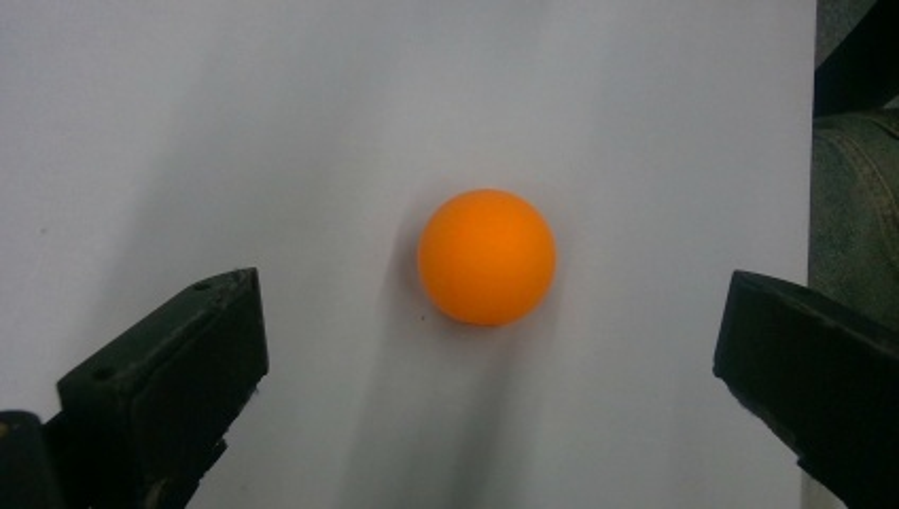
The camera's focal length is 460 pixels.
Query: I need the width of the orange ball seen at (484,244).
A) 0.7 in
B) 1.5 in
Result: B
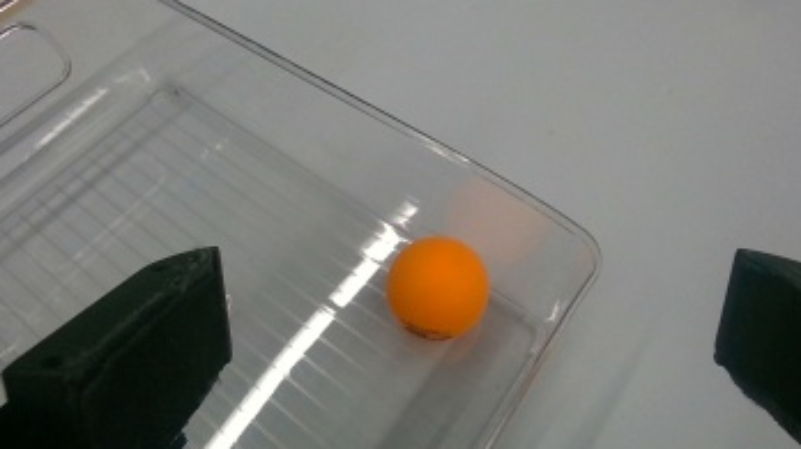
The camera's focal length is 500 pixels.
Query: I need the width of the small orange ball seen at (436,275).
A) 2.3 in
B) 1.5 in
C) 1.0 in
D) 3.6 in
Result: B
